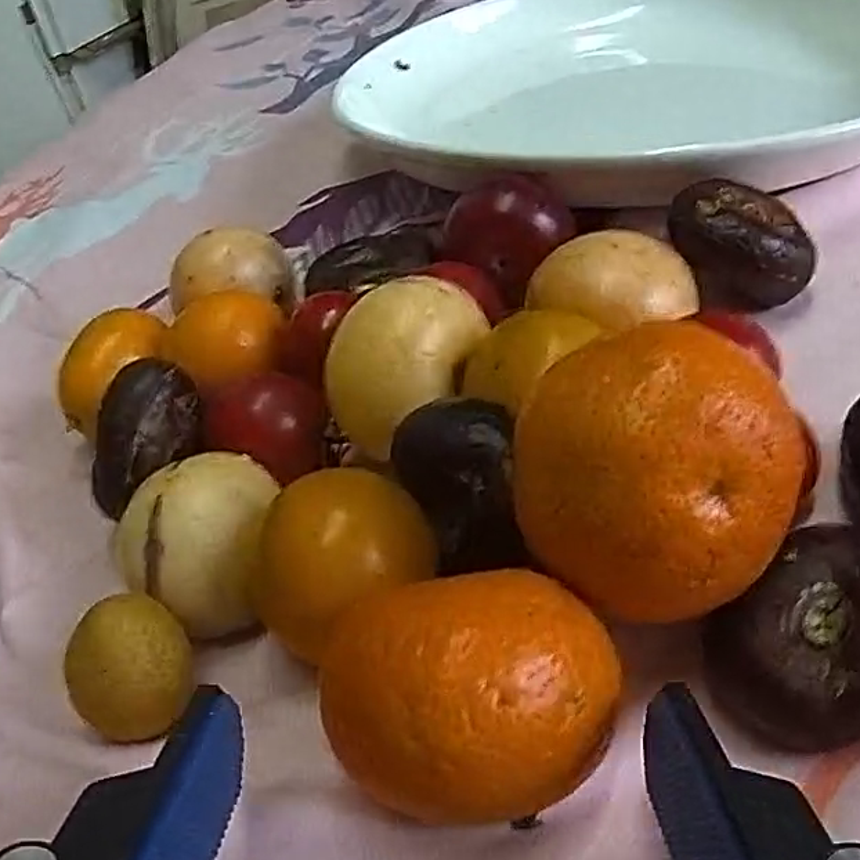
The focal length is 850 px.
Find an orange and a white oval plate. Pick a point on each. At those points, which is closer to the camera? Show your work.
Orange: at (468, 701), depth ≈ 11.4 cm
White oval plate: at (621, 89), depth ≈ 34.5 cm
Compare the depths: 11.4 < 34.5
Answer: orange
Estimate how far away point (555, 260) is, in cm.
21.0
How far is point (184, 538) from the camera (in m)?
0.166
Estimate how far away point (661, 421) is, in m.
0.120
